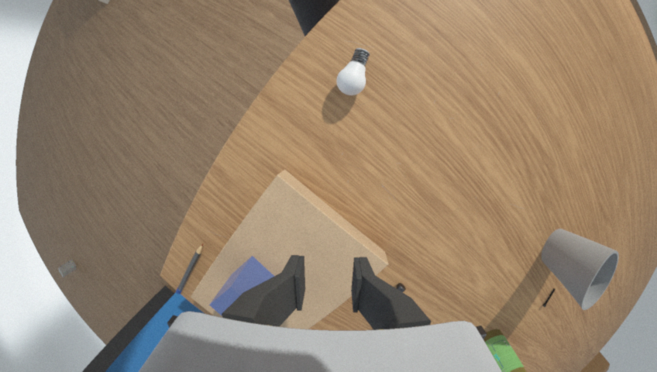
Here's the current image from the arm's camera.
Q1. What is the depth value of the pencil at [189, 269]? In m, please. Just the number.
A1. 0.25

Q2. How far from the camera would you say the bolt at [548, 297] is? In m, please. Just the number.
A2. 0.23

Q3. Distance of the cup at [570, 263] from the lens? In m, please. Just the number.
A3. 0.16

